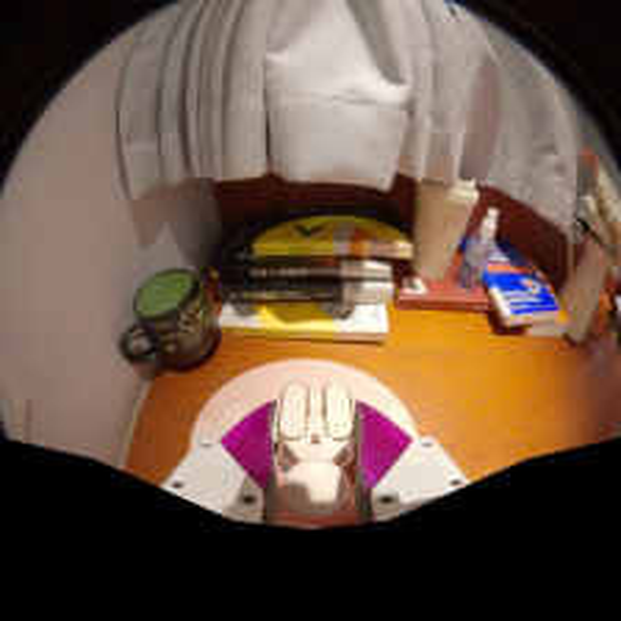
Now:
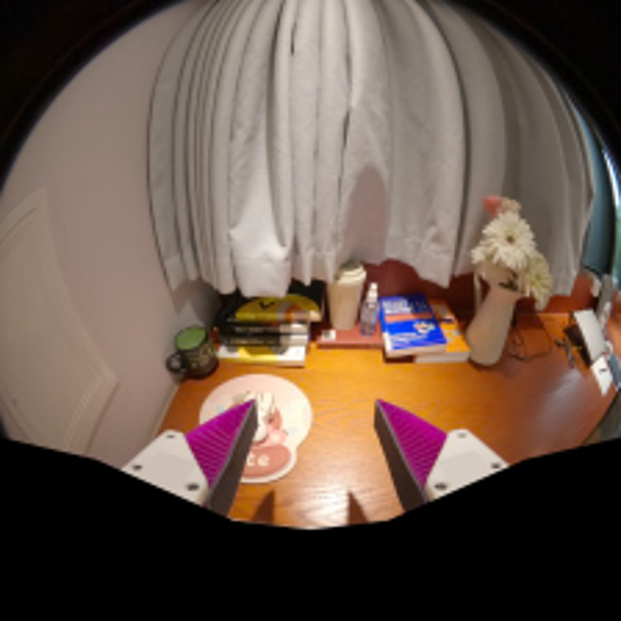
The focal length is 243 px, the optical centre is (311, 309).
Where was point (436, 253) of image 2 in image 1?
[560, 187]
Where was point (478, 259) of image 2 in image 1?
[593, 209]
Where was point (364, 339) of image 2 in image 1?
[466, 296]
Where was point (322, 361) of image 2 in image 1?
[410, 331]
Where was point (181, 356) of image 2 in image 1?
[146, 330]
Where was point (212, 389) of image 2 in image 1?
[210, 392]
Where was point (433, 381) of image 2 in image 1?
[545, 361]
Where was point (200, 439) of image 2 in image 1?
on the gripper
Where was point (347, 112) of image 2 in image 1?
out of view
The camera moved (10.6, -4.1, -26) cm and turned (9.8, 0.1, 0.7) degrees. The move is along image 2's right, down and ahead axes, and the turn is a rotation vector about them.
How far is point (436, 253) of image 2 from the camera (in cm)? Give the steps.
Match in image 1: (560, 187)
Lens distortion: too large to triangulate
Estimated depth ≈ 43.6 cm
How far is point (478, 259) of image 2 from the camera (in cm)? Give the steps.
Match in image 1: (593, 209)
Lens distortion: too large to triangulate
Estimated depth ≈ 38.6 cm
